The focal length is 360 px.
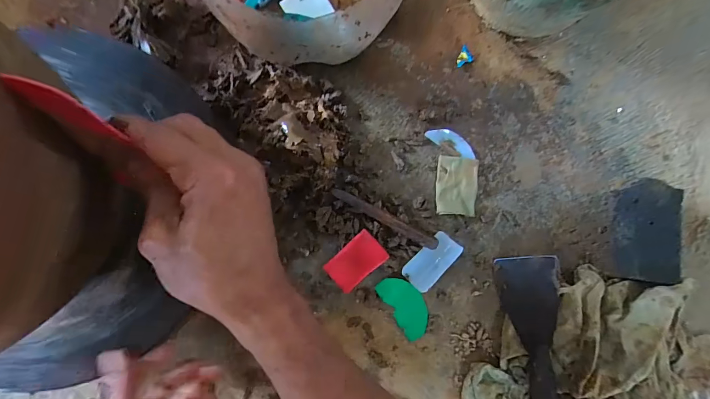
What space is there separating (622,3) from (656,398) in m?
0.503

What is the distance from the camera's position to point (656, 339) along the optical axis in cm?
38.3

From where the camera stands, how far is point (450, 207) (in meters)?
0.471

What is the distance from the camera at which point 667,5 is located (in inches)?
20.27

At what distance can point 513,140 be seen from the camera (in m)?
0.492

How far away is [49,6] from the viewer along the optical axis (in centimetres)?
46.1

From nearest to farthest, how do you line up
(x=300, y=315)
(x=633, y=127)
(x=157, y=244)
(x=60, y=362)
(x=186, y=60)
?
(x=157, y=244)
(x=300, y=315)
(x=60, y=362)
(x=186, y=60)
(x=633, y=127)

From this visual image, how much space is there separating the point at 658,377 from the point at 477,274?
0.216 meters

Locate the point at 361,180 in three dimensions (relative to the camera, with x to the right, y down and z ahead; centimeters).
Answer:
(0.9, -2.4, 46.5)

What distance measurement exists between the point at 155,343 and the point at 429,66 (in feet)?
1.487

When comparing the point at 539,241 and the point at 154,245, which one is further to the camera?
the point at 539,241

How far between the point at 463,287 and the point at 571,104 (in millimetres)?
297

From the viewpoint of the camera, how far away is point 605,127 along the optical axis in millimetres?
507

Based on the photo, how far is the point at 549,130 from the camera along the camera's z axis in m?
0.497

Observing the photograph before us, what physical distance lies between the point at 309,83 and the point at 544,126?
0.322 m

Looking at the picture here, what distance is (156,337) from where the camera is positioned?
1.128 feet

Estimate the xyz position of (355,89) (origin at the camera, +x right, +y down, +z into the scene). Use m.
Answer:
(0.001, -0.146, 0.481)

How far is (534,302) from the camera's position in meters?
0.439

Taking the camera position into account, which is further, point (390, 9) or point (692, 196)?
point (692, 196)

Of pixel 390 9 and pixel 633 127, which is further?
pixel 633 127

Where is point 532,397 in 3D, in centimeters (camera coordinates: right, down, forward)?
(20.6, 23.0, 42.1)

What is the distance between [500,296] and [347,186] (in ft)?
0.785

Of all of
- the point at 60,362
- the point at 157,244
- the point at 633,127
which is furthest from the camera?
the point at 633,127
